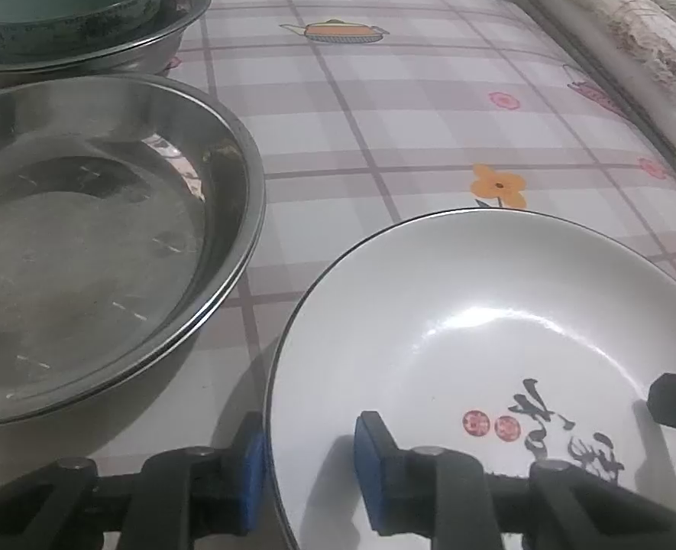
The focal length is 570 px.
the white plate at (519, 353)-the checked floral cloth at (420, 92) closer to camera = white plate
extra depth of pixel (545, 147) over pixel (92, 46) (millimeters) = 52
deeper of the steel bowl at (183, 1) and the large steel plate at (30, 245) = steel bowl
